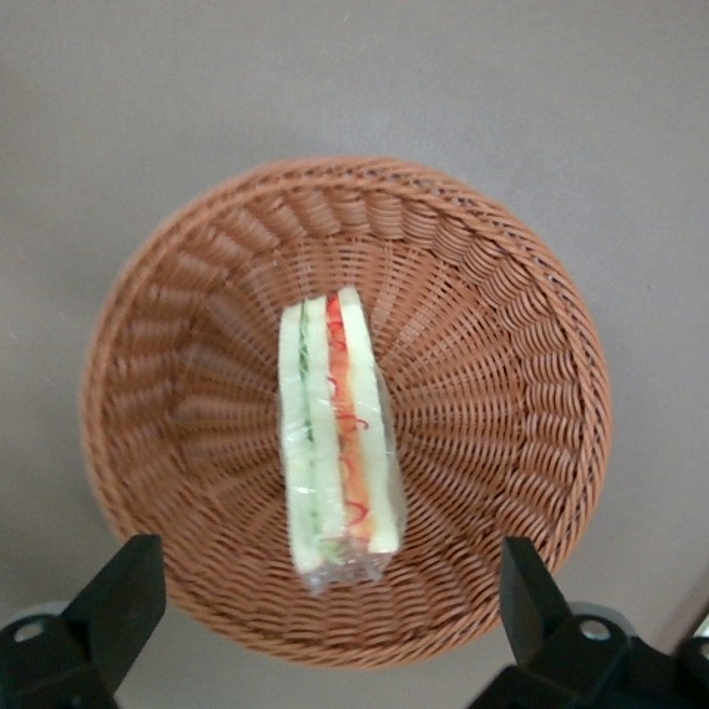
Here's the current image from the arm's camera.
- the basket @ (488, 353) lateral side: Right.
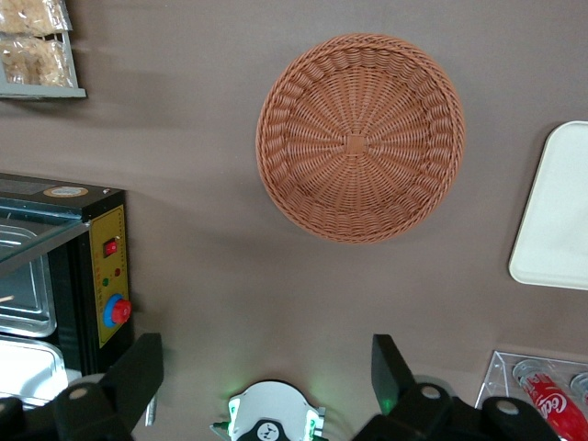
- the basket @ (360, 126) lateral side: Right.
